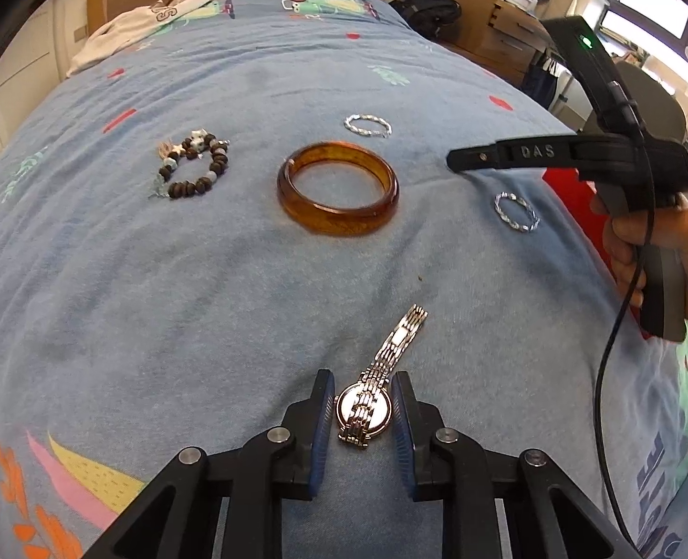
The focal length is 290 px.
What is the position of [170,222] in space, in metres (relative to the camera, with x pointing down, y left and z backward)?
(-0.036, 0.103, -0.151)

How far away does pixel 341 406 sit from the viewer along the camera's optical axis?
0.111 meters

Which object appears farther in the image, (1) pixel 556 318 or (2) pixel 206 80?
(2) pixel 206 80

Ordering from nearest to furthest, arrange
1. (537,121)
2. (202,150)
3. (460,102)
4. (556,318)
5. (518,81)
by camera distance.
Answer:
(556,318), (202,150), (460,102), (537,121), (518,81)

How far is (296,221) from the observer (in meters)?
0.161

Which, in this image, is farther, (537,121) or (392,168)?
(537,121)

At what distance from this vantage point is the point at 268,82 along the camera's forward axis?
275 mm

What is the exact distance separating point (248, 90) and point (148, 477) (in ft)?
1.094

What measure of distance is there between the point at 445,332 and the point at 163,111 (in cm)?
33.0

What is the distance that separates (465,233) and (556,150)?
0.261 feet

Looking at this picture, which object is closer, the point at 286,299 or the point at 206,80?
the point at 286,299

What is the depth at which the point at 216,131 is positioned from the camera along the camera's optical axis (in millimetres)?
205

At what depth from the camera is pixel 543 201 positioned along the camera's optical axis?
211mm

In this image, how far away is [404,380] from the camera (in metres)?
0.107

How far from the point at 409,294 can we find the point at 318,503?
108mm

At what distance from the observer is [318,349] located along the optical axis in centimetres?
12.7

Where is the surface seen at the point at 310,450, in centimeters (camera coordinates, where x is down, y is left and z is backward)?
(4.7, 1.0, -7.1)

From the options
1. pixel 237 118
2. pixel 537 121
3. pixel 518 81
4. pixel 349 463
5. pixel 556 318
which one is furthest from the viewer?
pixel 518 81

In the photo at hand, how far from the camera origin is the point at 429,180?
196 mm

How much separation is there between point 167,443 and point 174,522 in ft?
0.231

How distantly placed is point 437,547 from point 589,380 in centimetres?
13.5

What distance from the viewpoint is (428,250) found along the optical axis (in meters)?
0.163

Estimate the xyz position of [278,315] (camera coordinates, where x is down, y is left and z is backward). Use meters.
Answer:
(0.016, 0.030, -0.132)
